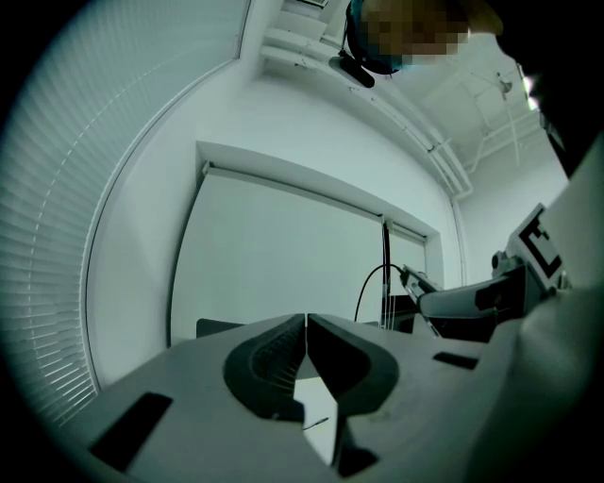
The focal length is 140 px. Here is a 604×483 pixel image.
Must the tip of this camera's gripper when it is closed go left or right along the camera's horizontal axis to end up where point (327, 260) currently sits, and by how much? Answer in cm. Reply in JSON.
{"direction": "right", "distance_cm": 12.9}

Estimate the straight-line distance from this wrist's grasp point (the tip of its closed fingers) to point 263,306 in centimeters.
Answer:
61.6

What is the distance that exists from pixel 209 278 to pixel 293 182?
689 millimetres

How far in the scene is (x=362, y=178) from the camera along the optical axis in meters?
0.853

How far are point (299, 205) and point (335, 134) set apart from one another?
62.5 cm

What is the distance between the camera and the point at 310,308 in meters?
0.708

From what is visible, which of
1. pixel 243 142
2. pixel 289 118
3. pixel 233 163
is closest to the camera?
pixel 243 142

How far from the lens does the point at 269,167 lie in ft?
2.335

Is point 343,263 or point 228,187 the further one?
point 343,263

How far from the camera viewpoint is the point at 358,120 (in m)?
1.075

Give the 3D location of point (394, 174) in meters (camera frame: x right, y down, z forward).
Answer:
(0.797, -0.598, 1.053)

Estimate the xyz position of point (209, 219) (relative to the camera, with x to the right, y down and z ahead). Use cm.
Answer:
(-47.0, -11.3, 62.6)

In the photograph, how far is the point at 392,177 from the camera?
101.5 centimetres

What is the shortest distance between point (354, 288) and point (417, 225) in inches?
37.74

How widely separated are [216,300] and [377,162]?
4.644ft

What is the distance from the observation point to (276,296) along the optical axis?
665 millimetres

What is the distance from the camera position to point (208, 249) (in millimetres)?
600

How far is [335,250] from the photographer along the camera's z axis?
2.726ft

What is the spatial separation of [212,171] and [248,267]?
0.579 metres

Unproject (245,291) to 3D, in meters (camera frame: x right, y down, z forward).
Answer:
(-0.273, 0.231, 0.622)

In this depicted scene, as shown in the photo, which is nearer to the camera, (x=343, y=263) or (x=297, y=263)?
(x=297, y=263)

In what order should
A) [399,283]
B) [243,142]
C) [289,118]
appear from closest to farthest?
[243,142], [289,118], [399,283]

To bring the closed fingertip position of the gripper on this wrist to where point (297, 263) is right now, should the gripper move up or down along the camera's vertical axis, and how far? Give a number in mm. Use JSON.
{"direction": "down", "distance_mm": 60}

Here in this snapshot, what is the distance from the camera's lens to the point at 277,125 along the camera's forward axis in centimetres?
70.9

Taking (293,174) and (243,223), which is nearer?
(243,223)

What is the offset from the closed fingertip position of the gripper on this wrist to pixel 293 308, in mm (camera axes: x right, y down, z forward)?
(-58, 286, 569)

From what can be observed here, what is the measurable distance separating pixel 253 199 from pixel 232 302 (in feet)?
1.735
